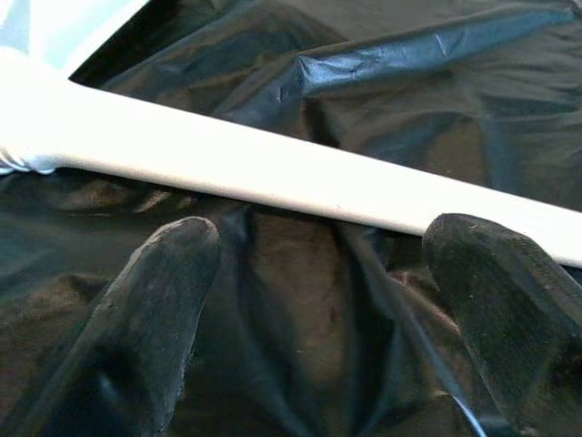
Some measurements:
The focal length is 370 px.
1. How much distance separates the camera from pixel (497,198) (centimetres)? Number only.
20.0
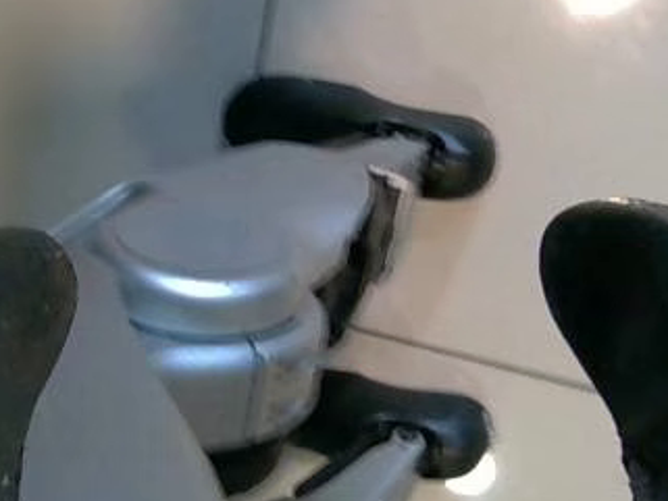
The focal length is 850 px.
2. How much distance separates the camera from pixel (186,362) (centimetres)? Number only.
25.5
